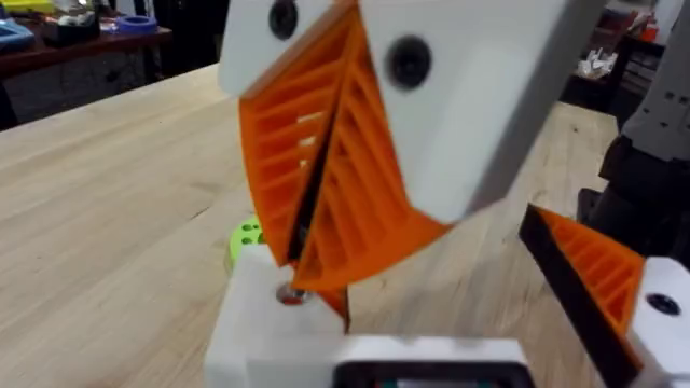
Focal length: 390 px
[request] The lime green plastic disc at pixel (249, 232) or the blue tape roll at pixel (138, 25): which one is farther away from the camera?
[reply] The blue tape roll.
